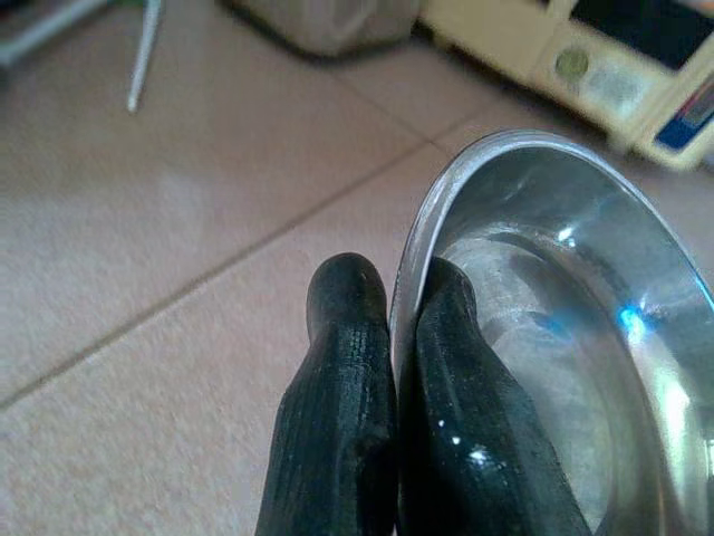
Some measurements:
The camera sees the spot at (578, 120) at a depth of 316 millimeters.
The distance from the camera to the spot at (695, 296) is 164 millimeters.
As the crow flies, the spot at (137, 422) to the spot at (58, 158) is 113 millimeters.
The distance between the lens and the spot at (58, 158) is 175 millimeters.
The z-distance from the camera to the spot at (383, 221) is 203 millimeters.
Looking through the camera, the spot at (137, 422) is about 128 millimeters away.
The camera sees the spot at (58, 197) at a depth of 165 millimeters.
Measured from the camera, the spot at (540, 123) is 301 millimeters away.
